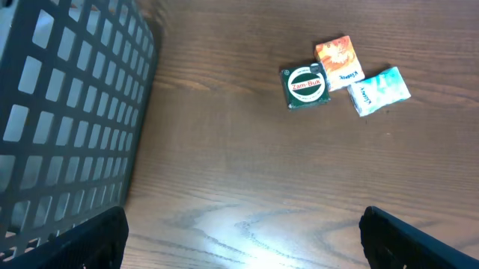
<question>In terms of the image's left and right, which way does the teal packet located at (379, 90) go to reach the green box located at (303, 78)?</question>
<answer>Left.</answer>
<question>Going from the orange packet located at (334, 53) to the teal packet located at (379, 90), what are the camera-frame left/right, up/down and forward/back distances? A rough figure will do.</question>
<answer>59 mm to the right, 60 mm down and 17 mm back.</answer>
<question>At a 100 mm opening, is the teal packet located at (379, 90) too wide for the gripper fingers?</question>
<answer>No.</answer>
<question>Is the 100 mm opening of the gripper wide enough for the orange packet located at (334, 53)?</question>
<answer>Yes.</answer>
<question>Does the green box located at (303, 78) measure more than 100 mm in width?</question>
<answer>No.</answer>
